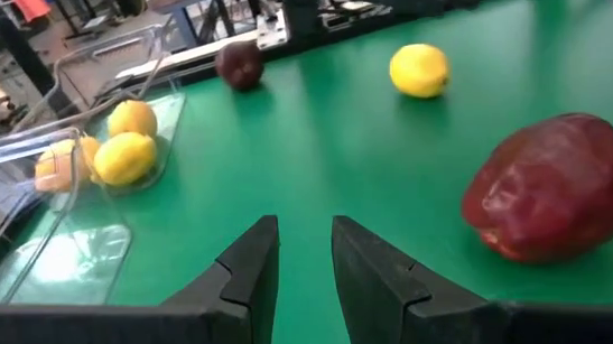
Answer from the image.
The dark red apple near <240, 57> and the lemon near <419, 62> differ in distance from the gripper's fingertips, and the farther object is the dark red apple.
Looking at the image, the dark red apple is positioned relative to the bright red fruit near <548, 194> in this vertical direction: up.
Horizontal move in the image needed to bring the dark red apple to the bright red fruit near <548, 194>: right.
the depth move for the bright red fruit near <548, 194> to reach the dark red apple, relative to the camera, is farther
